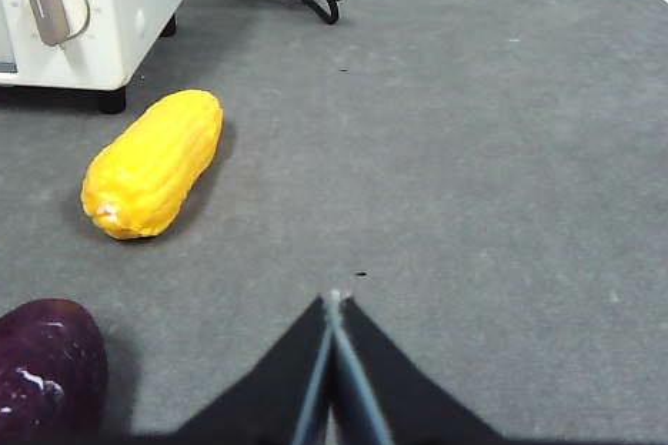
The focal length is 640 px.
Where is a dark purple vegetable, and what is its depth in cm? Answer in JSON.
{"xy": [36, 378], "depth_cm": 20.0}
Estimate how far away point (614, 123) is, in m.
0.472
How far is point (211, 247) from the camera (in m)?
0.324
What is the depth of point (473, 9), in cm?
67.4
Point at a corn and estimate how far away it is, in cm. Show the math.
Position in the image: (137, 181)
Edge pixels: (126, 132), (188, 193)
Apparent size = √((188 - 126)² + (193 - 132)²) = 87 px
Physical size ≈ 4.5 cm
Depth = focal length × physical size / apparent size = 640 × 4.5 / 87 = 33.1 cm
